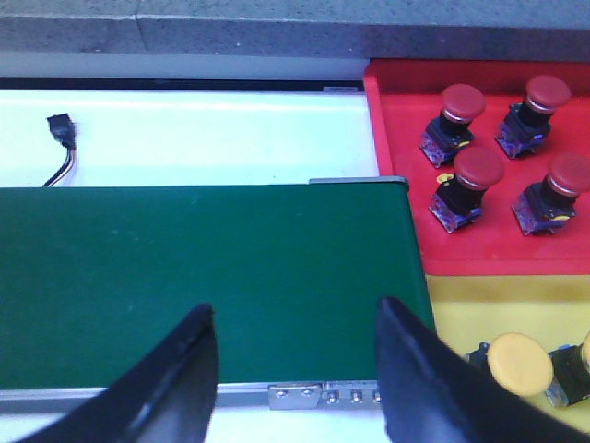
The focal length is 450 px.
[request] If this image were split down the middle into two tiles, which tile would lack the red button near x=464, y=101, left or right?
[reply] left
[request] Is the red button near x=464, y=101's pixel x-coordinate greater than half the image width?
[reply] yes
